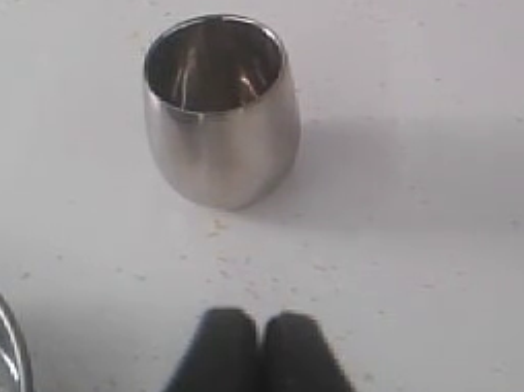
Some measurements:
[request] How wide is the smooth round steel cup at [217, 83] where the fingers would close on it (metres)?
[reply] That'd be about 0.069 m.
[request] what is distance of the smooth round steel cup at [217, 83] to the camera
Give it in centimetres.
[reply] Somewhere near 50.3 cm.
